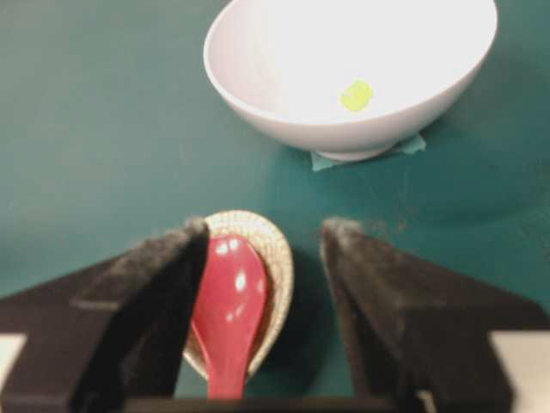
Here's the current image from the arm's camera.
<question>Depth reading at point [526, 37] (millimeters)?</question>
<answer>366 mm</answer>
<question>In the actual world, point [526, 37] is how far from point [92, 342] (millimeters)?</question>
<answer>370 mm</answer>
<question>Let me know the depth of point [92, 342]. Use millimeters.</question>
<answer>80 mm</answer>
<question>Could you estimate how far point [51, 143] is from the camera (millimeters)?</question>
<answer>395 mm</answer>
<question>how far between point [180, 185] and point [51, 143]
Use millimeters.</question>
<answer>117 mm</answer>
